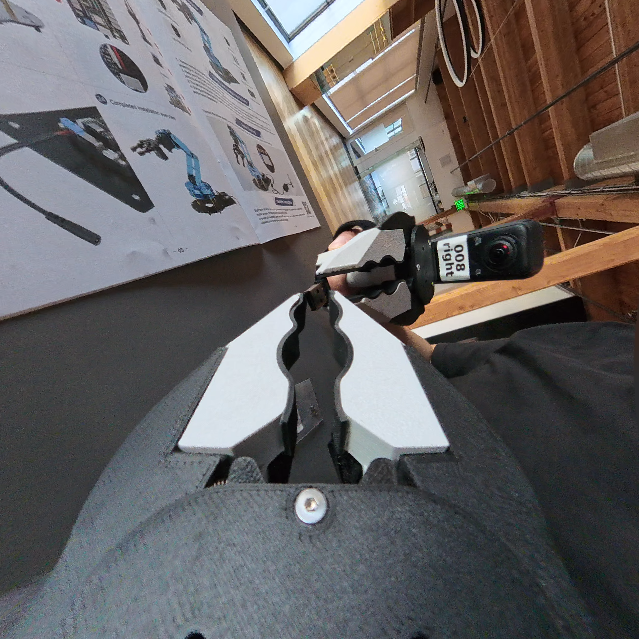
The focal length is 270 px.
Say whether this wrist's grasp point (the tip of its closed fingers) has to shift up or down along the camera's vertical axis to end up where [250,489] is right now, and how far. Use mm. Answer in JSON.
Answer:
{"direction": "down", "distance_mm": 48}

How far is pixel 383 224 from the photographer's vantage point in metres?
0.194

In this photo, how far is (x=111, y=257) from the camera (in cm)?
12.9

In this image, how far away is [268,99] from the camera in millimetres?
424

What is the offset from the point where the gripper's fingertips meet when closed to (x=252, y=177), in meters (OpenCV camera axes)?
(-0.068, -0.131, 0.123)

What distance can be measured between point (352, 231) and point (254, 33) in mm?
5692

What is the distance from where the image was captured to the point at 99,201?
0.132 m

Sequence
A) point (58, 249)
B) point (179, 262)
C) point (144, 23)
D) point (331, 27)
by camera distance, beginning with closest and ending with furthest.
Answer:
1. point (58, 249)
2. point (179, 262)
3. point (144, 23)
4. point (331, 27)

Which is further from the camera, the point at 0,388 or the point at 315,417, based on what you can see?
the point at 315,417

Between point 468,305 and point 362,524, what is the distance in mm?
2504

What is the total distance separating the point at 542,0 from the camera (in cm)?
303.2

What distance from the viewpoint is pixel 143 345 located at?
0.130 metres

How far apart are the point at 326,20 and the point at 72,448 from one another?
678.9 centimetres

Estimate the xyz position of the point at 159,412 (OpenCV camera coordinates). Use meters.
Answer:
(-0.043, 0.025, 0.072)

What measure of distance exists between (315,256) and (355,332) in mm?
293

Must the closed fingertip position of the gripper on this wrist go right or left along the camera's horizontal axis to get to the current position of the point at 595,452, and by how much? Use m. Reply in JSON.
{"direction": "right", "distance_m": 0.221}

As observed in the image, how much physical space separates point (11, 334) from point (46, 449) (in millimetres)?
41

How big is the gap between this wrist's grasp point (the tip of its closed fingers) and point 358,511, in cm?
11.5

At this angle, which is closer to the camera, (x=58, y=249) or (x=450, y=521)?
(x=450, y=521)

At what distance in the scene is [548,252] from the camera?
468.8 cm

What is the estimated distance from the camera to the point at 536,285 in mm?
2029

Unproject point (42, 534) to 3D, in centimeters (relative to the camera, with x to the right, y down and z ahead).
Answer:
(-8.7, 6.7, 8.4)

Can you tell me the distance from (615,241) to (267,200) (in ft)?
8.535

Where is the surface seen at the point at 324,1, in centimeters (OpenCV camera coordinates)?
(7.9, -519.3, 437.4)

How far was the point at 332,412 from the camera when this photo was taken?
272 millimetres

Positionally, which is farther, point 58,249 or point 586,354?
point 586,354

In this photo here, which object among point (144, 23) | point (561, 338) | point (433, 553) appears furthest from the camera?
point (561, 338)
